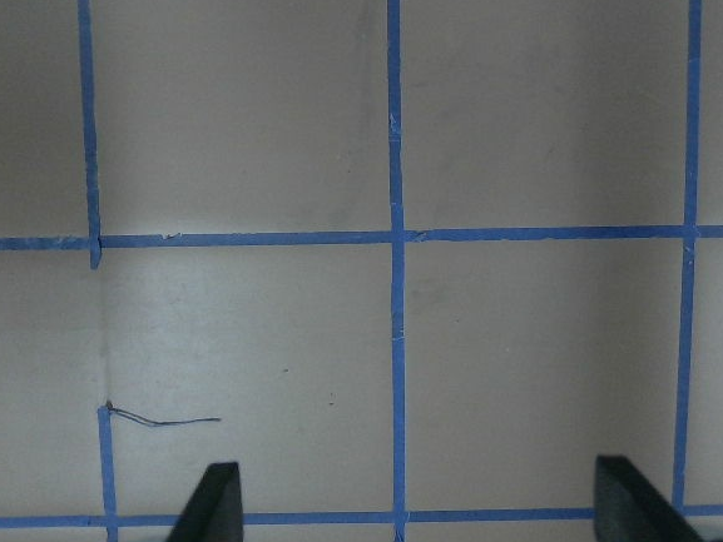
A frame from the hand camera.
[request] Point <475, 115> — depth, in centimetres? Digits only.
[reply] 46.0
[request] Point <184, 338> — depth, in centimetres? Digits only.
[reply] 48.5
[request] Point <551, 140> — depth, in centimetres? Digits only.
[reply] 46.1
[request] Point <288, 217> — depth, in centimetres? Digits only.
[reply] 47.2
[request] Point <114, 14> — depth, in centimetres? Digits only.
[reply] 45.5
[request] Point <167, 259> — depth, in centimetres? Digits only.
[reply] 47.8
